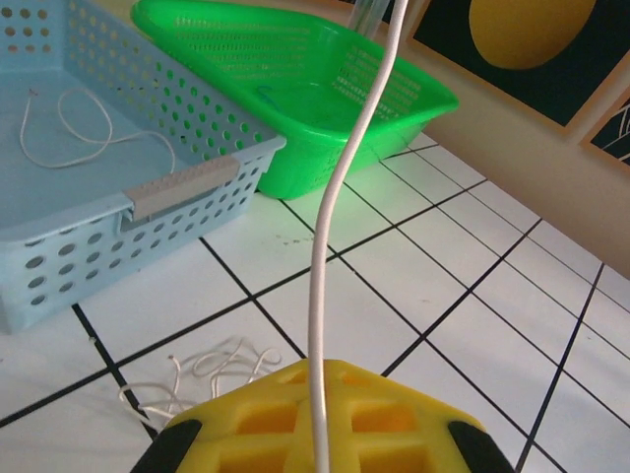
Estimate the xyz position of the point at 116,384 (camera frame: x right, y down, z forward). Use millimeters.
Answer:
(-105, 78, 206)

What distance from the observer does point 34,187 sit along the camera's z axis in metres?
0.278

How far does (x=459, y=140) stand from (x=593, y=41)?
0.228 meters

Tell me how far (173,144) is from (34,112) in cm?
11.8

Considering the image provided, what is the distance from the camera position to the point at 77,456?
6.99 inches

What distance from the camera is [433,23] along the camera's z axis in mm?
682

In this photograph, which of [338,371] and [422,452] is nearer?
[422,452]

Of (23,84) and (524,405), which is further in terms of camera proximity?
(23,84)

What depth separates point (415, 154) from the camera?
59.3cm

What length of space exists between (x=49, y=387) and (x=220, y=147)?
0.704ft

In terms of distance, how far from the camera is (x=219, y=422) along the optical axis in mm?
64

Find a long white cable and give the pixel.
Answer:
[317,296]

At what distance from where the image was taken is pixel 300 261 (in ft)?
1.073

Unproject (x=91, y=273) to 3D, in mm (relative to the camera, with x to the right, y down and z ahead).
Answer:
(-126, 20, 219)

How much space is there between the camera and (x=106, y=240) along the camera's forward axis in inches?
8.20

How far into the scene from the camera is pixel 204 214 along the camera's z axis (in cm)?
28.0

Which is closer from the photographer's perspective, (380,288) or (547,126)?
(380,288)

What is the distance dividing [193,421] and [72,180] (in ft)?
0.965
